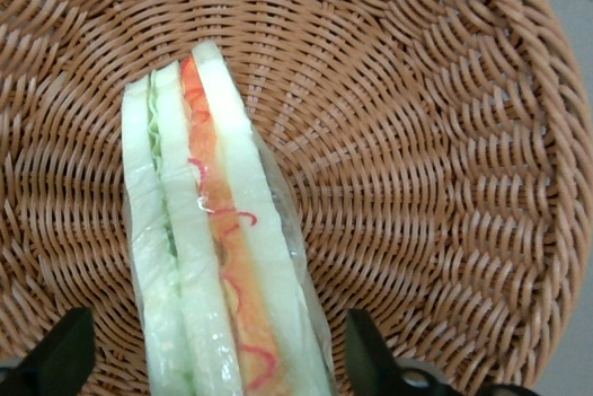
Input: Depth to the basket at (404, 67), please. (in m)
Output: About 0.207 m
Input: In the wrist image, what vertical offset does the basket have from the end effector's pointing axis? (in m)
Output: Up: 0.096 m
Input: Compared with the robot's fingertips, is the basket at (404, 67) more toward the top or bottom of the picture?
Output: Top
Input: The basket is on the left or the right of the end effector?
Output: Right
